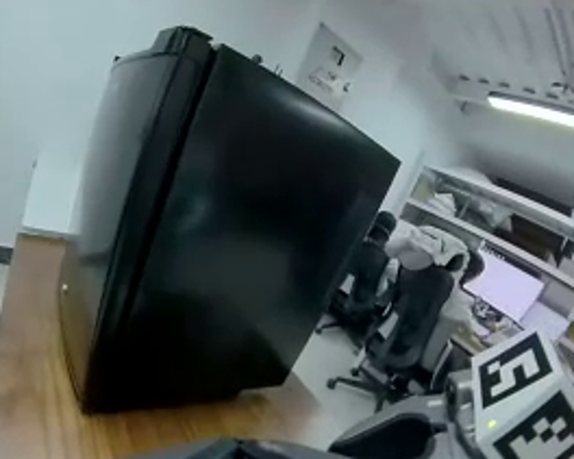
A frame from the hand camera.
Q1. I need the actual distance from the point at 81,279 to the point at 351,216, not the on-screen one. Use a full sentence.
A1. The point at 81,279 and the point at 351,216 are 15.9 inches apart.

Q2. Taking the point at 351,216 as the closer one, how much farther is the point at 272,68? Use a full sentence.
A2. From the camera, the point at 272,68 is more distant than the point at 351,216 by 62.4 inches.

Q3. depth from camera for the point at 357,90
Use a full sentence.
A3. From the lens, the point at 357,90 is about 98.9 inches away.

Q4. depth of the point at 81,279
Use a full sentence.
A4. The camera is separated from the point at 81,279 by 15.4 inches.

